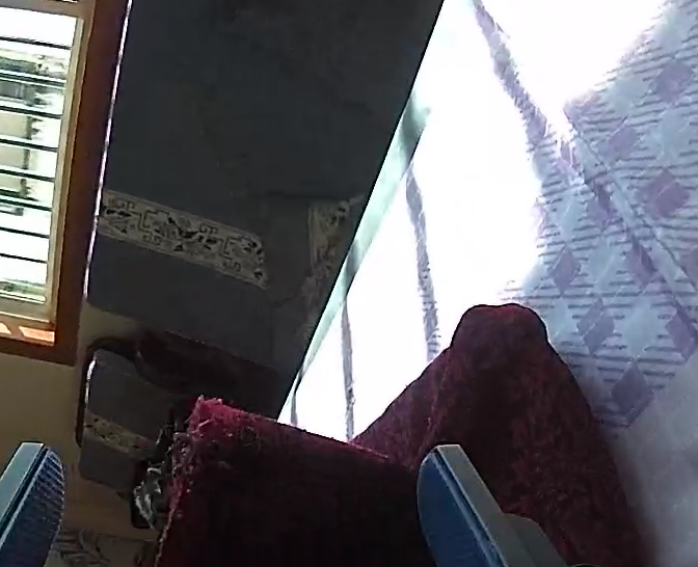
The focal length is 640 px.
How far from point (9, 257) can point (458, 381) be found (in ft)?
6.111

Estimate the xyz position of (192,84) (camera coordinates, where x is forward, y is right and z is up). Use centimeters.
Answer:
(106.8, -26.6, 35.1)

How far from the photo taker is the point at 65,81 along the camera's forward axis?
1.394m

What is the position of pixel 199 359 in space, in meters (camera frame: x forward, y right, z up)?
(1.521, -0.358, -0.186)

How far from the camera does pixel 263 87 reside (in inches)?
41.57

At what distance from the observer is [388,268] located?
1.110ft

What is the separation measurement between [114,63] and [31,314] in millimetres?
892

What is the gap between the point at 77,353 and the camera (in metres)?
1.678

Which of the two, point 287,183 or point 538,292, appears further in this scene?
point 287,183

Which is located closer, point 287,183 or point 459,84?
point 459,84

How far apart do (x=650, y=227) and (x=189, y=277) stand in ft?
4.126

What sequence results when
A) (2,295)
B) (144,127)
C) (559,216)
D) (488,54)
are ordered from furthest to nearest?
(2,295), (144,127), (488,54), (559,216)

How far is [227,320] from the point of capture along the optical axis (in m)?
1.401

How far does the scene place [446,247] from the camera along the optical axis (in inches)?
11.01

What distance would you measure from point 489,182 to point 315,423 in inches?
8.19

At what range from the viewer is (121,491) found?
182.1 centimetres

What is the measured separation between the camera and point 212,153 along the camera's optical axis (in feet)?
3.791

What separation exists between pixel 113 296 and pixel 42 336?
477mm

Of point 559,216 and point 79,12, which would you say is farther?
point 79,12

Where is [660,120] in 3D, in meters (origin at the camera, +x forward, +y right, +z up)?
(0.156, 0.085, 0.043)

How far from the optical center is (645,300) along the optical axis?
15.7cm

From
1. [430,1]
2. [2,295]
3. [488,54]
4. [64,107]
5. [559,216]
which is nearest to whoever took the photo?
[559,216]

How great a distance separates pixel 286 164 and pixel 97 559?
161.2 centimetres
